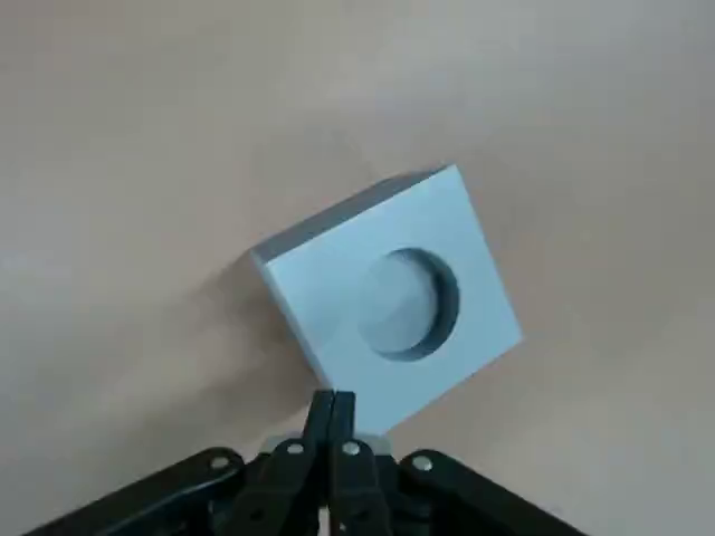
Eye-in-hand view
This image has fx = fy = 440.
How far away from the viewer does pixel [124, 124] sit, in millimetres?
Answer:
209
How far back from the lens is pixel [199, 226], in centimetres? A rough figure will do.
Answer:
23
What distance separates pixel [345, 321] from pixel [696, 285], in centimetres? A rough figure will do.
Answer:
32
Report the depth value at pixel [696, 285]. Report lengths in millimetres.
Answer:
340
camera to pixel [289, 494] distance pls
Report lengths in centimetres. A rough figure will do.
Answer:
9
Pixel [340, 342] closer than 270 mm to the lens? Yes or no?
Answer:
yes
